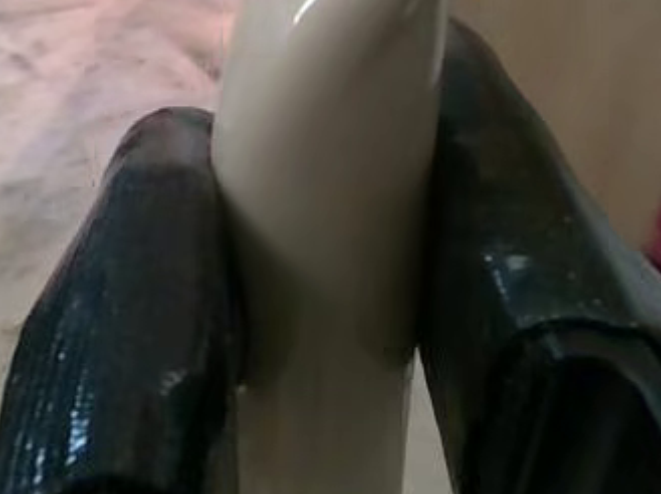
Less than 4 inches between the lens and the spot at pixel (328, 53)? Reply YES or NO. YES
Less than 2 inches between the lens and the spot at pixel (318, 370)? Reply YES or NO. NO
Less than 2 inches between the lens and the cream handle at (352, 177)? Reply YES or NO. NO
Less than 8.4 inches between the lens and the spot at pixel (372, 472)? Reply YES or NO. YES
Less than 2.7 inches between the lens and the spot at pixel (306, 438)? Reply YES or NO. NO
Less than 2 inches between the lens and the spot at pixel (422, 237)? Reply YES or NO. NO
